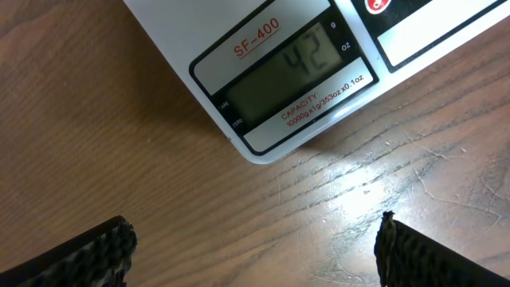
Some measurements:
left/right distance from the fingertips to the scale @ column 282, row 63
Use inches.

Right by 0.5 inches.

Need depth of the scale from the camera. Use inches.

4.5 inches.

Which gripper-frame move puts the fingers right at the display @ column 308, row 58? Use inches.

Right by 0.9 inches, up by 2.2 inches and forward by 1.9 inches.

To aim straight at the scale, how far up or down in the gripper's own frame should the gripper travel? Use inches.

Up by 2.1 inches.

